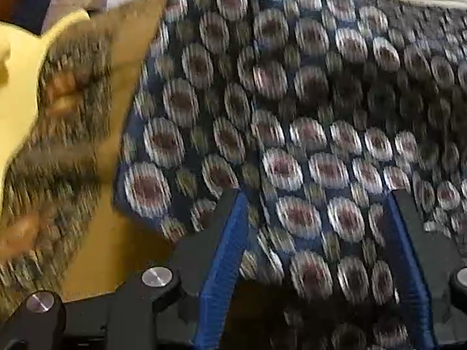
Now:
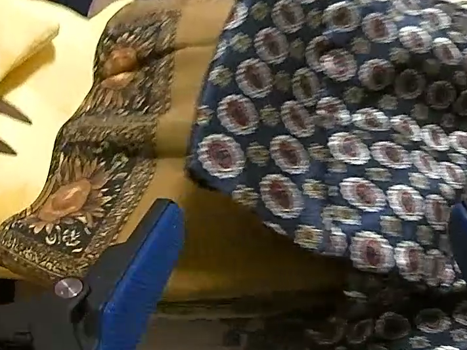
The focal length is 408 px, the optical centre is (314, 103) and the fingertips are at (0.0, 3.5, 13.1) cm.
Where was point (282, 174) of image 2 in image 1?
[214, 202]
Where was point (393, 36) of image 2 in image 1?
[328, 43]
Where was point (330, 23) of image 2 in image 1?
[259, 36]
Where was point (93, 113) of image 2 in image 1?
[38, 144]
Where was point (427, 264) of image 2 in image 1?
[373, 281]
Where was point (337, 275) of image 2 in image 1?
[280, 298]
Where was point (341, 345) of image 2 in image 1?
out of view
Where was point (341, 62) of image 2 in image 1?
[273, 76]
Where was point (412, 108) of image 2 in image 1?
[351, 115]
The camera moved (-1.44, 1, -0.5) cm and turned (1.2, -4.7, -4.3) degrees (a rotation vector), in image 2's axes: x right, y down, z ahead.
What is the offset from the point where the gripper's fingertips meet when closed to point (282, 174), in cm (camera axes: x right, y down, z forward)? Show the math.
Match in image 1: (214, 202)
Lens distortion: too large to triangulate
Depth by eye ≈ 13.4 cm
Right of the camera = (x - centre x) * depth / focal length = (282 - 314) * 13.4 / 408 = -1.1 cm
Down from the camera = (y - centre y) * depth / focal length = (174 - 103) * 13.4 / 408 = 2.3 cm
Offset = (right, down, depth) - fingertips = (-1.1, 2.3, 13.4) - (0.0, 3.5, 13.1) = (-1.1, -1.2, 0.3) cm
If I closed now, would that point be between the fingertips? maybe
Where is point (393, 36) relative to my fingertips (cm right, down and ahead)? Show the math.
Match in image 1: (328, 43)
Lens distortion: too large to triangulate
Depth by eye ≈ 18.5 cm
Right of the camera = (x - centre x) * depth / focal length = (393 - 314) * 18.5 / 408 = 3.6 cm
Down from the camera = (y - centre y) * depth / focal length = (36 - 103) * 18.5 / 408 = -3.0 cm
Offset = (right, down, depth) - fingertips = (3.6, -3.0, 18.5) - (0.0, 3.5, 13.1) = (3.6, -6.5, 5.4) cm
If I closed now, would that point be between the fingertips? no
